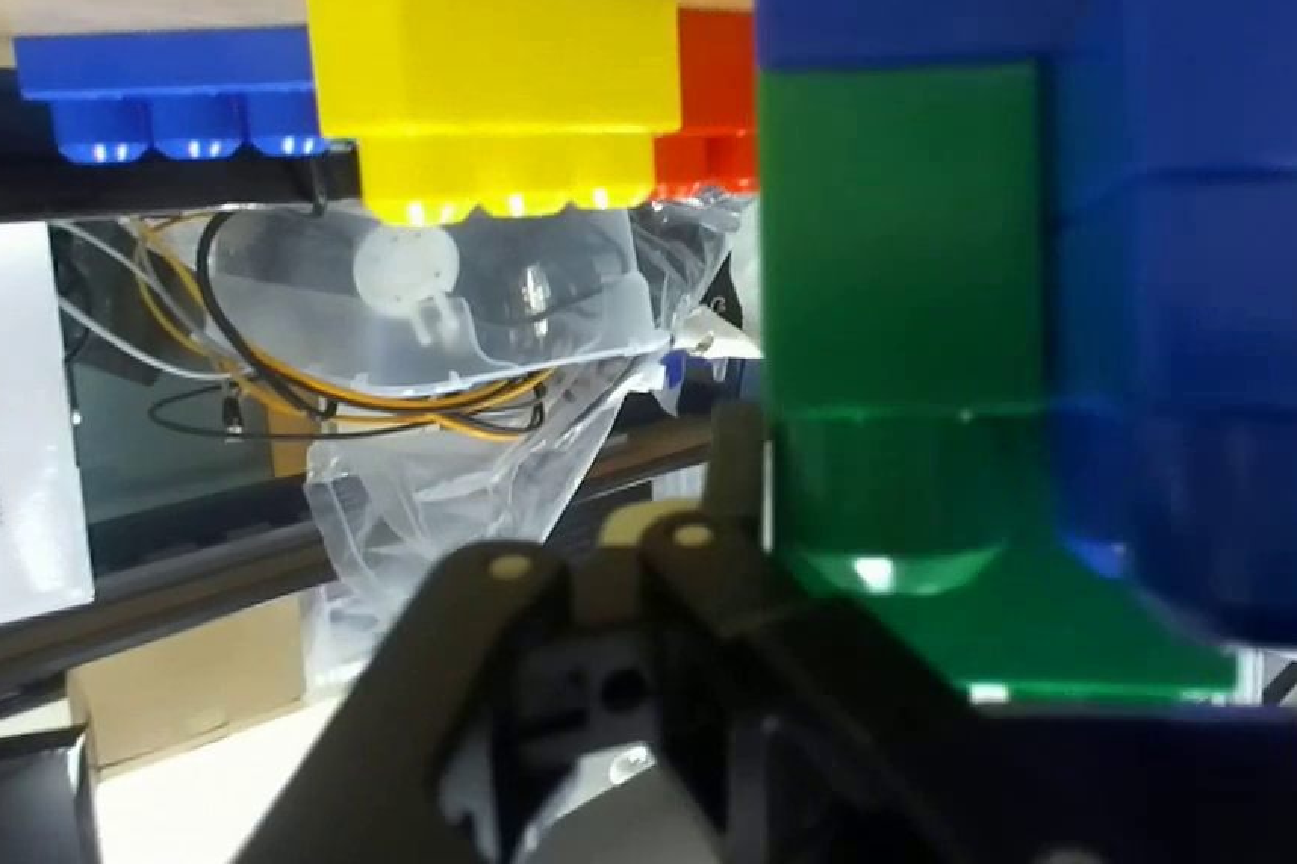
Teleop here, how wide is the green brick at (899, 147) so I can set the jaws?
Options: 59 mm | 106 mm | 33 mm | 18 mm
33 mm
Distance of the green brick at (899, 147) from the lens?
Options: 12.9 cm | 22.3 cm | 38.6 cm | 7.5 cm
12.9 cm
